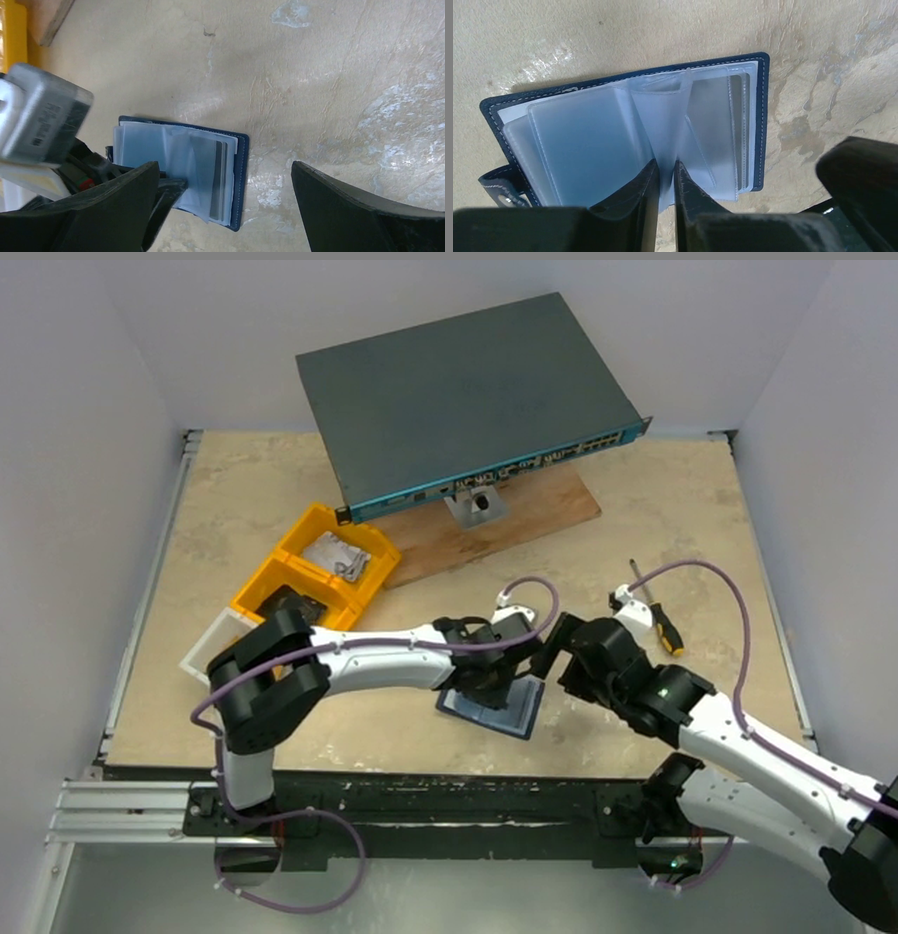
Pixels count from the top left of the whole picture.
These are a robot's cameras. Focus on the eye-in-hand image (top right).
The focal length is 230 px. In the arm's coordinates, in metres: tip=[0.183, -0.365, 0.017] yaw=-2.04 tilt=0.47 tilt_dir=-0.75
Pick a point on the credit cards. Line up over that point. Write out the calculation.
Credit cards: at (740, 121)
Where the gripper would land: (665, 157)
Gap right in the picture ~ 0.049 m
Gap up in the picture ~ 0.026 m
Picture right, in the arm's axes = (cos(yaw), sin(yaw)) = (cos(-2.04), sin(-2.04)) = (-0.452, -0.892)
Picture up, in the arm's axes = (-sin(yaw), cos(yaw)) = (0.892, -0.452)
Move = gap right * picture right + gap up * picture up = 0.049 * (-0.452, -0.892) + 0.026 * (0.892, -0.452) = (0.001, -0.055) m
Goal = tip + move = (0.183, -0.365) + (0.001, -0.055) = (0.184, -0.420) m
Distance to move = sqrt(0.001**2 + (-0.055)**2) = 0.055 m
Already lined up (within 0.02 m)? 0.055 >= 0.02, so no
